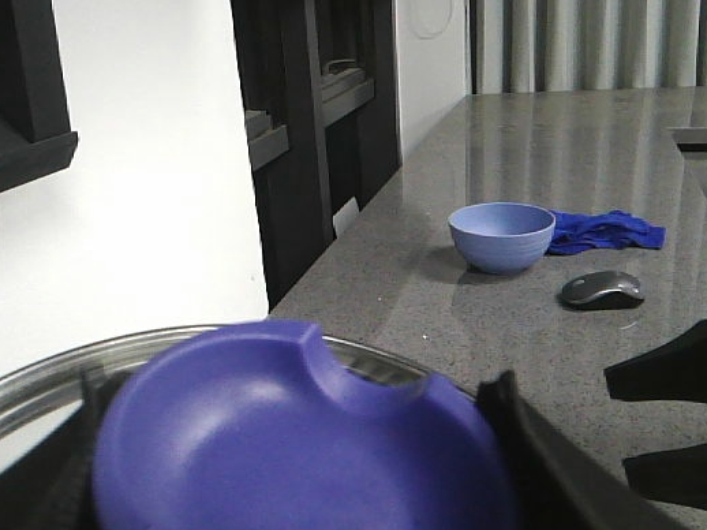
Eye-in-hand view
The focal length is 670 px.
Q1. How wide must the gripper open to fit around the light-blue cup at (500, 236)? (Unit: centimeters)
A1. 13.2 cm

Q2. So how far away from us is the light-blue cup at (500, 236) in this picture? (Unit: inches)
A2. 35.3 in

